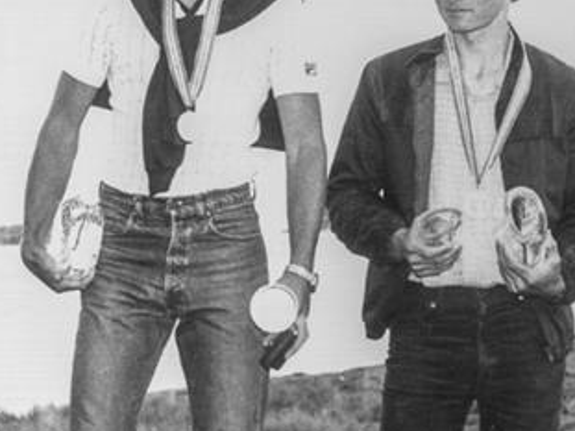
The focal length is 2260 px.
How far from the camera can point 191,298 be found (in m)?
5.84

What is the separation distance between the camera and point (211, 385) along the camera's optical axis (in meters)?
5.87

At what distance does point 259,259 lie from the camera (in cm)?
592

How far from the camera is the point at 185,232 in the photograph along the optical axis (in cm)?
584

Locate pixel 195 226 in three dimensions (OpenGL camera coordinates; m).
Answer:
(-0.24, -0.03, -5.84)

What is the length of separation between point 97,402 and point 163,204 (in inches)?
21.4

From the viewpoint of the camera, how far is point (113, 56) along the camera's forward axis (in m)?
6.05

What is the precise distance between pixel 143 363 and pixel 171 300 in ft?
0.64

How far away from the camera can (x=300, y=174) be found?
595 cm

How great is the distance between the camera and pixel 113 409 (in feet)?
19.3

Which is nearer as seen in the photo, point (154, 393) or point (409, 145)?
point (409, 145)

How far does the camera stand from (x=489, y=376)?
5.91m

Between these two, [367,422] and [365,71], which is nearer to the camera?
[365,71]

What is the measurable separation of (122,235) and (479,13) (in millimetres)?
1125

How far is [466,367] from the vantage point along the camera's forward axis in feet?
19.4

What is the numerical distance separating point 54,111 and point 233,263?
0.67 meters

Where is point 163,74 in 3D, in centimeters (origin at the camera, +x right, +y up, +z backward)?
(-33, 37, -599)

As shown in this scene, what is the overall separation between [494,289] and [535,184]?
31cm

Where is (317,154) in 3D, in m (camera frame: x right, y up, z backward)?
(0.08, 0.16, -5.98)

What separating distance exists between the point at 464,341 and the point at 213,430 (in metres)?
0.69
